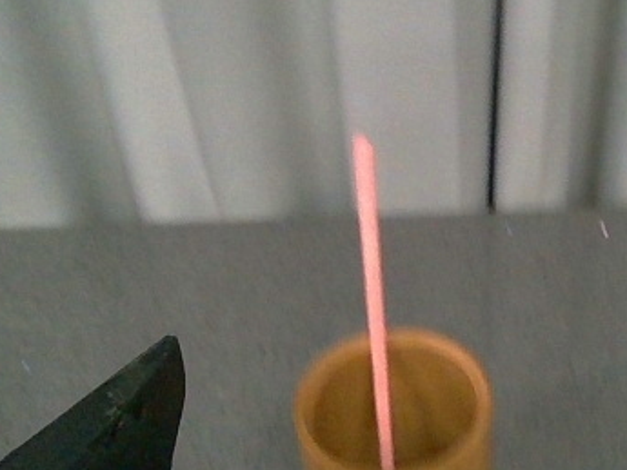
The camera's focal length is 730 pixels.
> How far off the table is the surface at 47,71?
5 inches
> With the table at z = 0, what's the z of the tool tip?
11 inches
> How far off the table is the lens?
14 inches
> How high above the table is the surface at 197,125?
4 inches
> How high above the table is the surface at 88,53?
6 inches
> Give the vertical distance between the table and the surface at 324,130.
3 inches
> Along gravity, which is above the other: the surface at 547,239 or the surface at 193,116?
the surface at 193,116
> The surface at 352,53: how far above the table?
6 inches
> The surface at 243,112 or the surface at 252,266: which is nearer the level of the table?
the surface at 252,266
